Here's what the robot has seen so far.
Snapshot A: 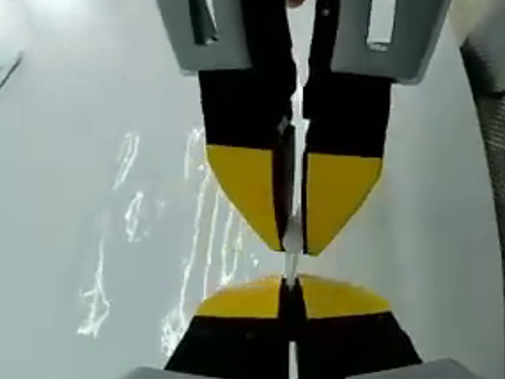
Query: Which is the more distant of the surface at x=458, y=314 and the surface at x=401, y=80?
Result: The surface at x=458, y=314
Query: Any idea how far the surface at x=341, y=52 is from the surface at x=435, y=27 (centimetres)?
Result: 2.7 cm
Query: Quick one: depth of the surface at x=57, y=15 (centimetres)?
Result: 53.5 cm
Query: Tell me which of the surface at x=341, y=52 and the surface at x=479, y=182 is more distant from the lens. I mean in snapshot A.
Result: The surface at x=479, y=182
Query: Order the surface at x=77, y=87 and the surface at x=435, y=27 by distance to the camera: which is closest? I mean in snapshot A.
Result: The surface at x=435, y=27
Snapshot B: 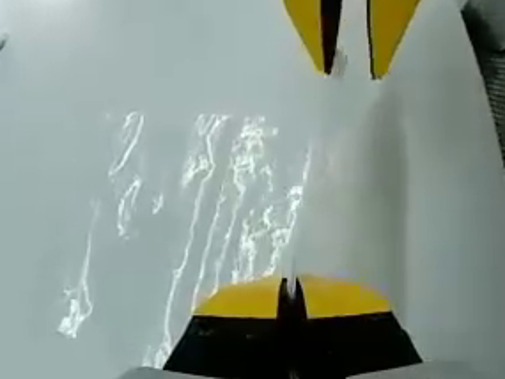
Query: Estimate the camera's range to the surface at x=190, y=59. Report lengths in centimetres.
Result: 29.4 cm
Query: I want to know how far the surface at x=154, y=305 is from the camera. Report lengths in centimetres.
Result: 20.6 cm
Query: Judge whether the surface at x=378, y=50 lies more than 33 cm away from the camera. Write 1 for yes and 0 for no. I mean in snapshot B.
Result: 0
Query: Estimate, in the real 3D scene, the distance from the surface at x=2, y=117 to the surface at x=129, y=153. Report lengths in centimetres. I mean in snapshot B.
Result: 21.0 cm
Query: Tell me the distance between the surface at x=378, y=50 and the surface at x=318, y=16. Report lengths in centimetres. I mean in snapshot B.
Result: 3.2 cm
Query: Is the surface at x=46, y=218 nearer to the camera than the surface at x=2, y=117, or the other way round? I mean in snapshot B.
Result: The surface at x=46, y=218
